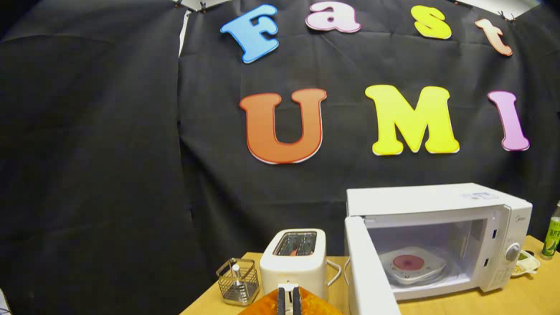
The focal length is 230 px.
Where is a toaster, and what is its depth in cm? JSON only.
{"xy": [294, 258], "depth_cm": 39.9}
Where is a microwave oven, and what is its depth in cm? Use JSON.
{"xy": [439, 239], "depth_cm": 52.6}
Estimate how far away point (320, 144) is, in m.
0.759
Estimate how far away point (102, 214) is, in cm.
48.6
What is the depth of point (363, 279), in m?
0.192
